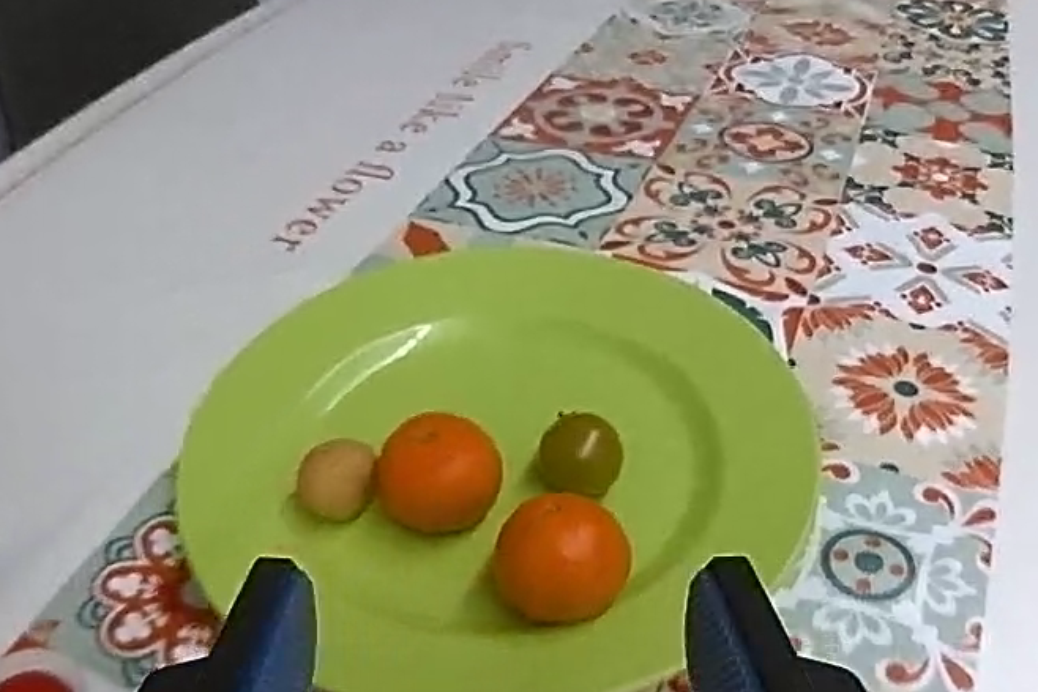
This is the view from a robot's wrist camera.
Q1. For a two-finger grasp, how wide is the orange at pixel 437,473 in centimeters?
A1. 4.0 cm.

